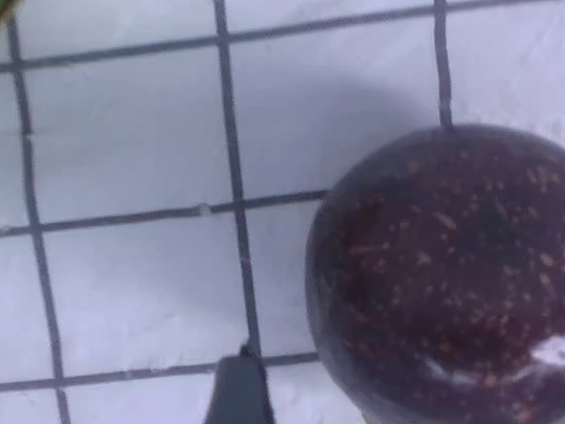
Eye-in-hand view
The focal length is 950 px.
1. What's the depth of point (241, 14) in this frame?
It's roughly 21.4 cm from the lens.
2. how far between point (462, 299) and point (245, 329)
Approximately 7.3 cm.
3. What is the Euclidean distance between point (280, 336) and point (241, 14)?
It's about 7.6 cm.
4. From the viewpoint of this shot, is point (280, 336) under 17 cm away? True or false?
False.
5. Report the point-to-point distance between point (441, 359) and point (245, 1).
Estimated: 9.3 cm.
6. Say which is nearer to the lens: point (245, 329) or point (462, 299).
Should be point (462, 299).
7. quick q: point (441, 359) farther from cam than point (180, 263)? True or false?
False.
